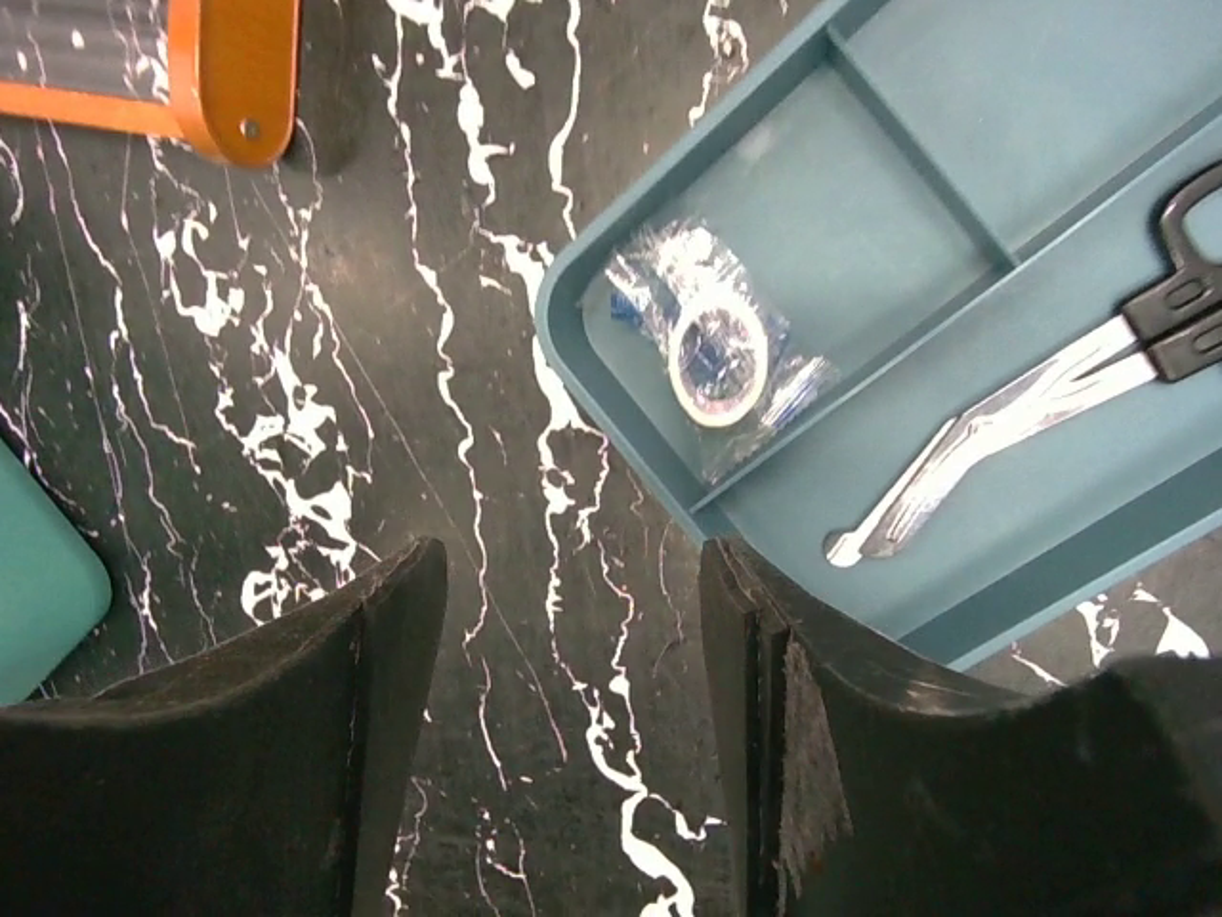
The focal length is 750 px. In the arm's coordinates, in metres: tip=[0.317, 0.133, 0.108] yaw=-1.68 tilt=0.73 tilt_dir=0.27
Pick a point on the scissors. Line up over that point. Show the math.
Scissors: pixel (1173, 319)
Spot straight below the gripper: (650, 480)
Offset right in the picture ≈ 0.129 m
Offset up in the picture ≈ 0.045 m
Picture right, in the arm's axes = (cos(yaw), sin(yaw)) = (cos(-1.68), sin(-1.68)) = (-0.109, -0.994)
Picture up, in the arm's axes = (-sin(yaw), cos(yaw)) = (0.994, -0.109)
Move = offset right × picture right + offset up × picture up = 0.129 × (-0.109, -0.994) + 0.045 × (0.994, -0.109) = (0.031, -0.133) m
New position = tip + move = (0.317, 0.133) + (0.031, -0.133) = (0.348, 0.000) m
Distance to move = √(0.031² + (-0.133)²) = 0.137 m
Already lined up (within 0.02 m)? 0.137 ≥ 0.02, so no
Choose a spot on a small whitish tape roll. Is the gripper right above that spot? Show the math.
Small whitish tape roll: pixel (711, 411)
Spot straight below the gripper: (650, 480)
Offset right in the picture ≈ 0.014 m
Offset up in the picture ≈ 0.018 m
Picture right, in the arm's axes = (cos(yaw), sin(yaw)) = (cos(-1.68), sin(-1.68)) = (-0.109, -0.994)
Picture up, in the arm's axes = (-sin(yaw), cos(yaw)) = (0.994, -0.109)
Move = offset right × picture right + offset up × picture up = 0.014 × (-0.109, -0.994) + 0.018 × (0.994, -0.109) = (0.016, -0.016) m
New position = tip + move = (0.317, 0.133) + (0.016, -0.016) = (0.333, 0.117) m
Distance to move = √(0.016² + (-0.016)²) = 0.023 m
Lined up (within 0.02 m)? 0.023 ≥ 0.02, so no
